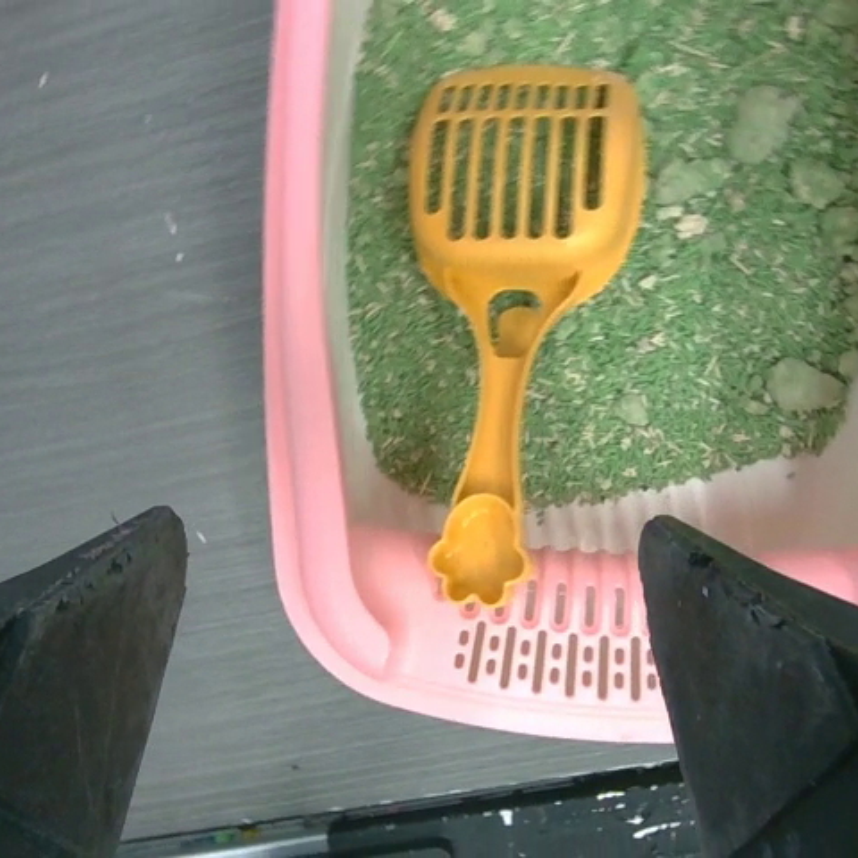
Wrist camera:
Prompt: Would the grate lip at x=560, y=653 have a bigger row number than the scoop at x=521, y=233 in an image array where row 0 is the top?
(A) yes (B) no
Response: (A) yes

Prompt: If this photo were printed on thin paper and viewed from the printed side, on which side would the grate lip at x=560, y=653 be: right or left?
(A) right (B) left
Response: (A) right

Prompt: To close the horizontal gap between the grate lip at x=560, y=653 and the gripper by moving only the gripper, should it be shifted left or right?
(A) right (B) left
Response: (A) right

